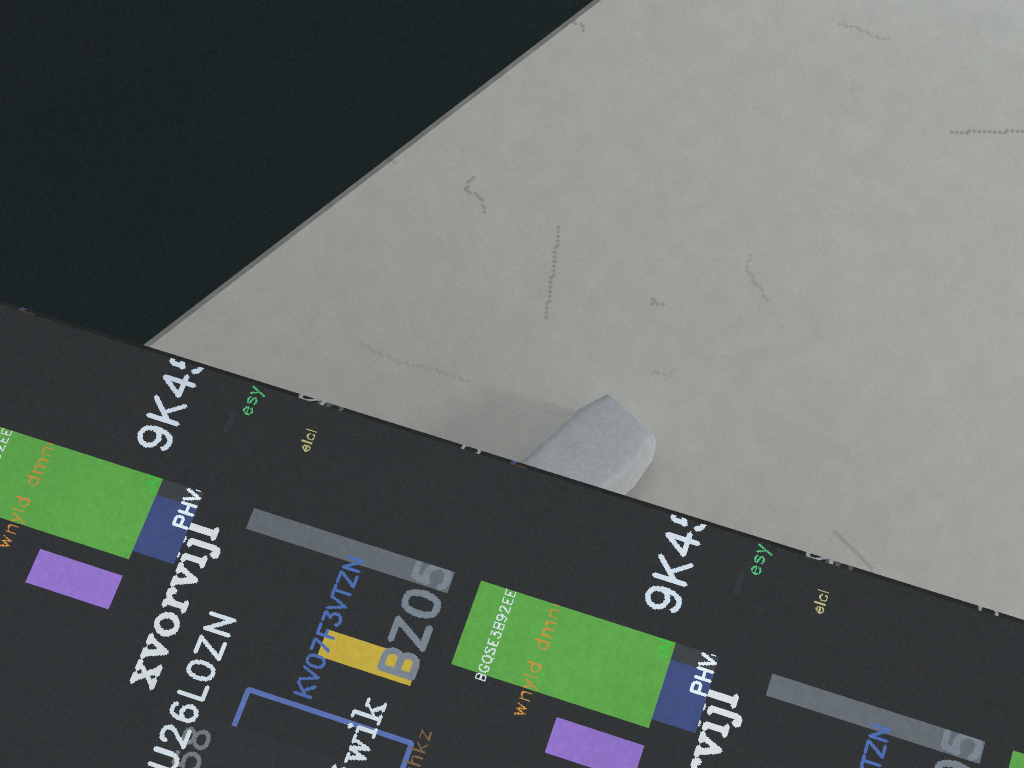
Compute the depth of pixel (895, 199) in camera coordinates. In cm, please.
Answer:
It's roughly 45.8 cm from the lens.
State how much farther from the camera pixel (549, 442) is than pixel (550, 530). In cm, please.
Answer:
It's 16.8 cm deeper.
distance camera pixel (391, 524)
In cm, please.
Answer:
Roughly 25.3 cm from the viewpoint.
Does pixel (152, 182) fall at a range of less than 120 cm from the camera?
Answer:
Yep
